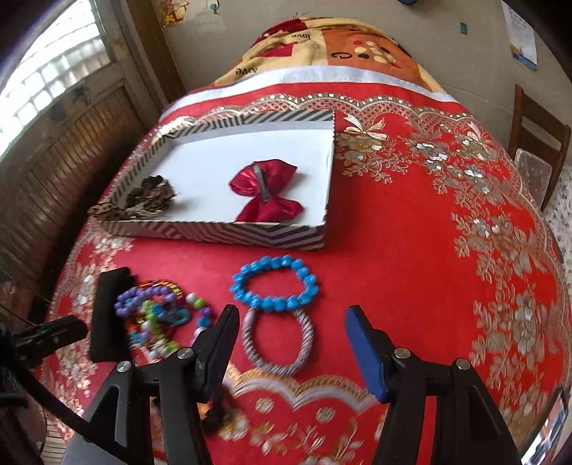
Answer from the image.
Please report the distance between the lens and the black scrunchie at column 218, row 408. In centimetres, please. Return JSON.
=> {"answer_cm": 12.6}
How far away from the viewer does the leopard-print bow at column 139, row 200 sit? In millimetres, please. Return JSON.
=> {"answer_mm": 256}
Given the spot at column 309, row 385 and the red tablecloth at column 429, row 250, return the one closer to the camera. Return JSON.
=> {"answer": "spot at column 309, row 385"}
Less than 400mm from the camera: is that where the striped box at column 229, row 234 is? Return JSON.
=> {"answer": true}
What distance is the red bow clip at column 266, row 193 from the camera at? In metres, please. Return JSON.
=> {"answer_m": 0.211}
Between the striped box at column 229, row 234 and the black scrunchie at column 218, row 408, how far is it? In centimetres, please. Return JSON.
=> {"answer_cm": 14.6}
